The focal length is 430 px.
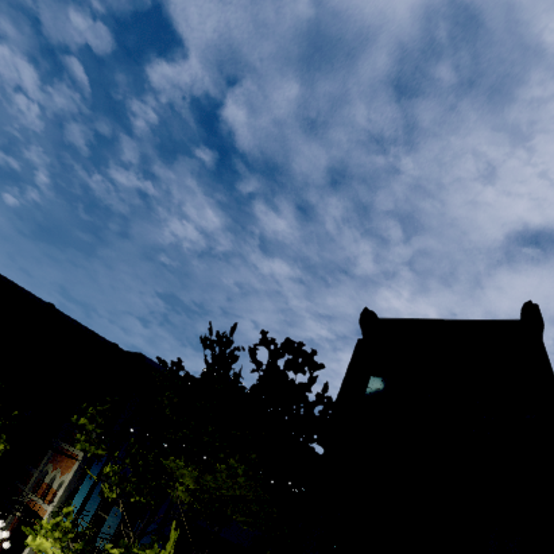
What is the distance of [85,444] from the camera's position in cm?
874

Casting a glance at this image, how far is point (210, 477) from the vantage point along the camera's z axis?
8.34 metres

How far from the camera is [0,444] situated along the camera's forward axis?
61.5 ft

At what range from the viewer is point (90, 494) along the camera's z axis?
17193 millimetres

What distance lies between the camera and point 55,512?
8.31 m

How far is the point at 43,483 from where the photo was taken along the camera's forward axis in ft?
66.0

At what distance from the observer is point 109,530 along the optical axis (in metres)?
15.3

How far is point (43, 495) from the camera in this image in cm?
1973

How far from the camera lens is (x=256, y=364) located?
9573 millimetres
